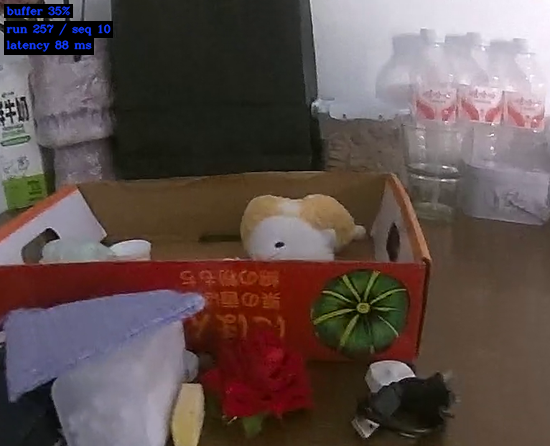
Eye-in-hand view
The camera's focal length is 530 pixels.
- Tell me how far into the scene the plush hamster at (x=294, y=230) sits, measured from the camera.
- 42.7cm, roughly.
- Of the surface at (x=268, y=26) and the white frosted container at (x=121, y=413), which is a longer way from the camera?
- My answer is the surface at (x=268, y=26).
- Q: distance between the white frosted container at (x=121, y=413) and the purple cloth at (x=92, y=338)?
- Approximately 3.7cm.
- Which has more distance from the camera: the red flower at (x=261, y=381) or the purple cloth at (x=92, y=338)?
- That's the red flower.
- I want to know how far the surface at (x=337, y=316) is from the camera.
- The camera is 31.7cm from the surface at (x=337, y=316).
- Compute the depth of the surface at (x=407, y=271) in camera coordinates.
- I'd estimate 30.3cm.
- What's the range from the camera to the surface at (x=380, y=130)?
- Maybe 63.9cm.
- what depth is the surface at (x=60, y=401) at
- The camera is 21.8cm from the surface at (x=60, y=401).
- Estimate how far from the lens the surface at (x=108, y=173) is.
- 75.2cm, roughly.
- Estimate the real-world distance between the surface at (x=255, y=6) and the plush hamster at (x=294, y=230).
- It's about 33.5cm.
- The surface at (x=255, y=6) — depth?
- 61.7cm.
